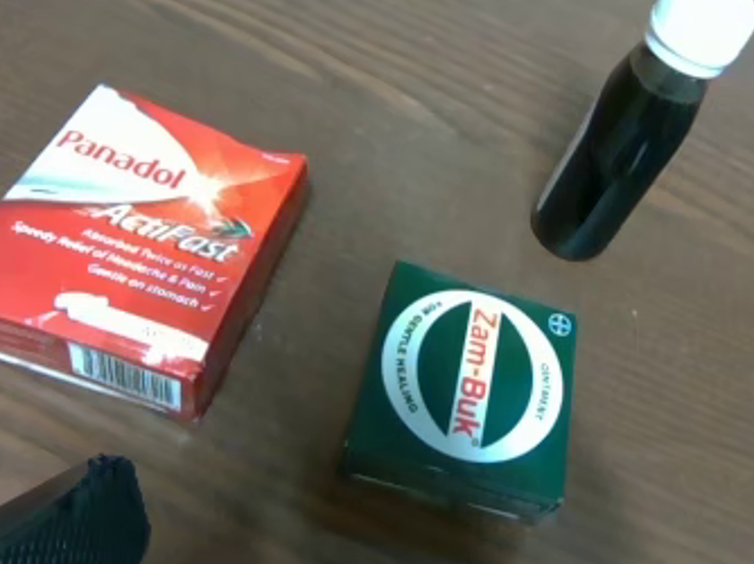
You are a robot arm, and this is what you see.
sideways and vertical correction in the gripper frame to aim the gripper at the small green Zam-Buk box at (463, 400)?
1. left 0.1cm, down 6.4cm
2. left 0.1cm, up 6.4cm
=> 1. left 0.1cm, down 6.4cm
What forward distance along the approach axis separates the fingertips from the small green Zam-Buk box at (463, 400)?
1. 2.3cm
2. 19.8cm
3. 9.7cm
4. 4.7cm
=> 3. 9.7cm
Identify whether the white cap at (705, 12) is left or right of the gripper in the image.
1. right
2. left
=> 1. right
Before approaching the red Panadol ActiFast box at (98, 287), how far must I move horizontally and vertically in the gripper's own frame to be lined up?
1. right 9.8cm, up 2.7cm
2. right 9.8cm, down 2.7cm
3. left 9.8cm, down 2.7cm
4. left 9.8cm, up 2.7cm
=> 3. left 9.8cm, down 2.7cm
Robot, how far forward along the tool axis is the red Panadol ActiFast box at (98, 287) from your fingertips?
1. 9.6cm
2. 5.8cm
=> 1. 9.6cm
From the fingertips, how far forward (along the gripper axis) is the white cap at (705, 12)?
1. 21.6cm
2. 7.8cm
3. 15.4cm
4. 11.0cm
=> 3. 15.4cm
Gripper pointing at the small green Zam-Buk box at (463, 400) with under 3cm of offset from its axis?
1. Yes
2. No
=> 2. No
